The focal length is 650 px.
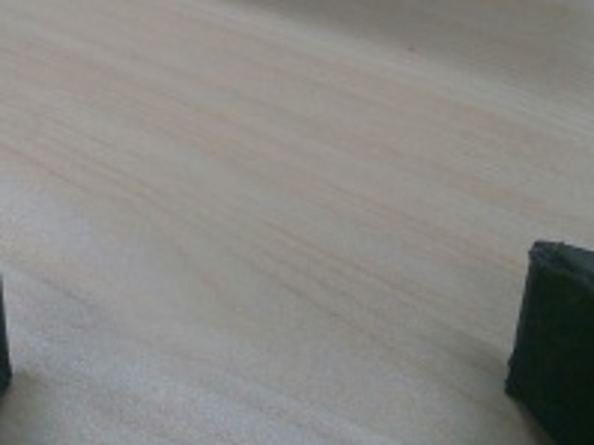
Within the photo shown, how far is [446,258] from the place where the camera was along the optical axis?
12.2cm

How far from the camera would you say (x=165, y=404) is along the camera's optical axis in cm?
9.7

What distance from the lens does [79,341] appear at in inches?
4.00

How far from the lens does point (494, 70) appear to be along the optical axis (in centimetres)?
16.0

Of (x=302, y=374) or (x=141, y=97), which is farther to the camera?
(x=141, y=97)

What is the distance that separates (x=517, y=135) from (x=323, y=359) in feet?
0.232

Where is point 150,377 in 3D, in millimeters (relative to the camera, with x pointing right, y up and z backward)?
(-23, -24, -99)

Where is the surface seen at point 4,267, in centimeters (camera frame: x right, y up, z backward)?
(-5.2, -0.8, -10.9)

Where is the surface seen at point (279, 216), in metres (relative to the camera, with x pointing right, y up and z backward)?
(-0.004, 0.001, -0.124)

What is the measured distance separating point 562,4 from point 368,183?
8.8 centimetres

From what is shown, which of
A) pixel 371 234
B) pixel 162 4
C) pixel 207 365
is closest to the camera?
pixel 207 365

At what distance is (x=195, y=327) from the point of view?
10.6 centimetres

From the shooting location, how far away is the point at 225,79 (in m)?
0.149

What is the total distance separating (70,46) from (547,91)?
4.39 inches

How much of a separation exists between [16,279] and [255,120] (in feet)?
0.199

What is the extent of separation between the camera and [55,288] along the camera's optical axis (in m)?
0.108

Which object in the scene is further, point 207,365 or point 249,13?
point 249,13

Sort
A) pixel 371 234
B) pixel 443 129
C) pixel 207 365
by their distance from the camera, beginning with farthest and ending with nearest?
pixel 443 129, pixel 371 234, pixel 207 365

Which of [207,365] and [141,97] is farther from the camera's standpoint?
[141,97]

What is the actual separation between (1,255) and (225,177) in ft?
0.149

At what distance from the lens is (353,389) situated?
0.103 m

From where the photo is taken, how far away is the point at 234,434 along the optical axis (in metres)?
0.095

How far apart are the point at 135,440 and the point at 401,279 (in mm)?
53
